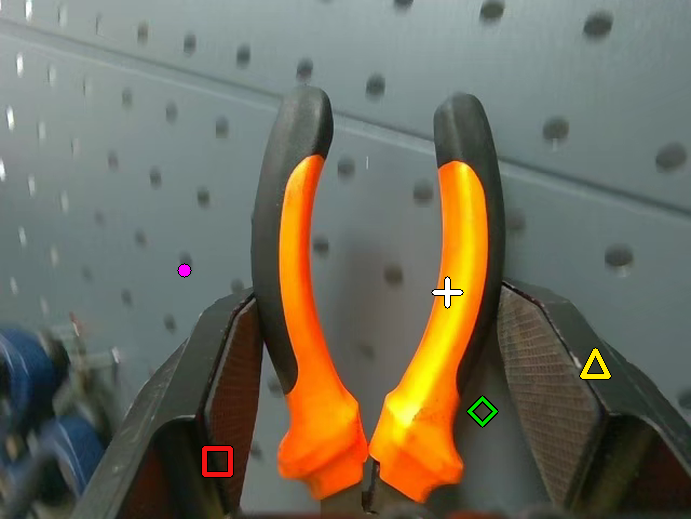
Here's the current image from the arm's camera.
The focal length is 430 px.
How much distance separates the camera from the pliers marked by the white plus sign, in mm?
approx. 88 millimeters

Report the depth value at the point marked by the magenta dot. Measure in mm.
approx. 146 millimeters

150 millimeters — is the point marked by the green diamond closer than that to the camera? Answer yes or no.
yes

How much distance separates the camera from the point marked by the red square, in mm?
approx. 64 millimeters

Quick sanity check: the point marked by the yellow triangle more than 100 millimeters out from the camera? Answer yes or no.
no

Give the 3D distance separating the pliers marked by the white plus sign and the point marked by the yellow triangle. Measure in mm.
approx. 30 millimeters

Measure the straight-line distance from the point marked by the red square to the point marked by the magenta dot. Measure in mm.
approx. 93 millimeters

